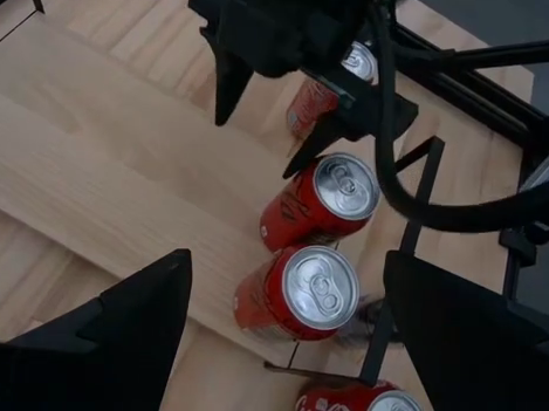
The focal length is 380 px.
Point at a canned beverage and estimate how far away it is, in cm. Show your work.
Pixel: (296, 298)
Edge pixels: (296, 246), (296, 338)
Apparent size = 338 − 246 = 92 px
True size ≈ 6.0 cm
Distance = focal length × true size ÷ apparent size = 380 × 6.0 ÷ 92 = 24.8 cm
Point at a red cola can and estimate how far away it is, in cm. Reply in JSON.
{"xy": [315, 101], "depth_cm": 42.3}
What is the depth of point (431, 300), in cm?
8.3
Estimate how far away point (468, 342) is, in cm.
7.1
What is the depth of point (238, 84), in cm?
30.6
